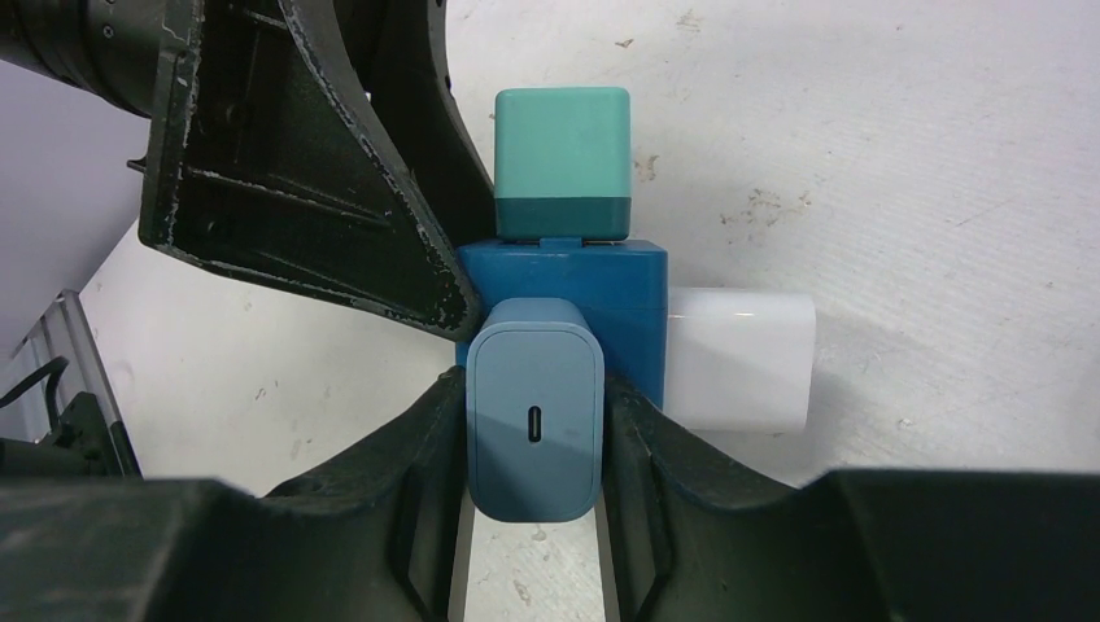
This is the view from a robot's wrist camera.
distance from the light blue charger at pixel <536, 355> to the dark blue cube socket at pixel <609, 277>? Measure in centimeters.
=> Taking depth into account, the light blue charger at pixel <536, 355> and the dark blue cube socket at pixel <609, 277> are 4.8 cm apart.
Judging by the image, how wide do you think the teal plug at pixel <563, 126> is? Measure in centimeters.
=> To fit around the teal plug at pixel <563, 126>, the fingers should spread 3.9 cm.
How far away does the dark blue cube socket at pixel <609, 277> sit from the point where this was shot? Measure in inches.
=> Seen from the camera, the dark blue cube socket at pixel <609, 277> lies at a depth of 6.0 in.
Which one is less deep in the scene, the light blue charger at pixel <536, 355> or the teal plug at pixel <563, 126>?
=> Comparing how far the light blue charger at pixel <536, 355> and the teal plug at pixel <563, 126> are from the camera, the nearer is the light blue charger.
